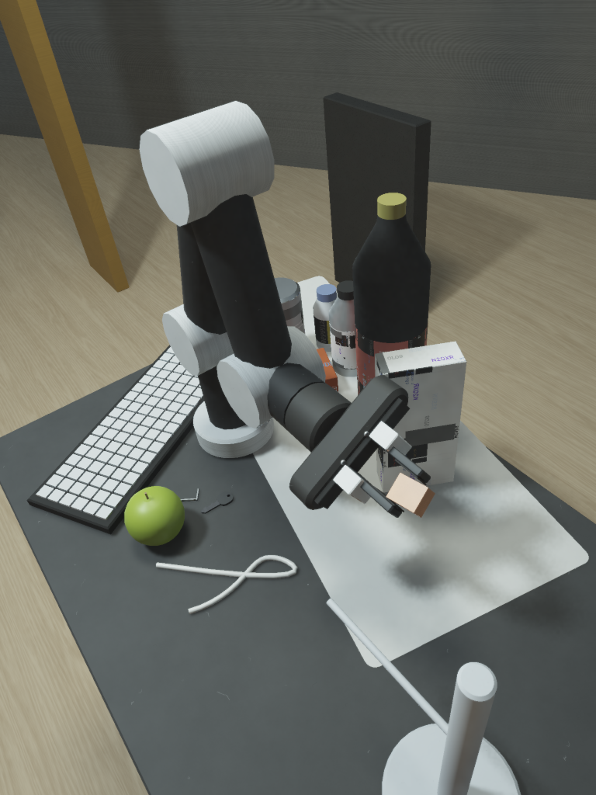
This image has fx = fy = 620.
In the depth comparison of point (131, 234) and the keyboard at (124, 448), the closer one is the keyboard at (124, 448).
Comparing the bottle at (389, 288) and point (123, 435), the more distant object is point (123, 435).
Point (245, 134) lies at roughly 0.52 m from the camera.
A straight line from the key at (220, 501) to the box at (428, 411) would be 0.28 m long.
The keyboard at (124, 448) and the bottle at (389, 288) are 0.41 m apart.
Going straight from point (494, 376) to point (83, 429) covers 1.43 m.
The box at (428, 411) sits 0.67 m from the camera.
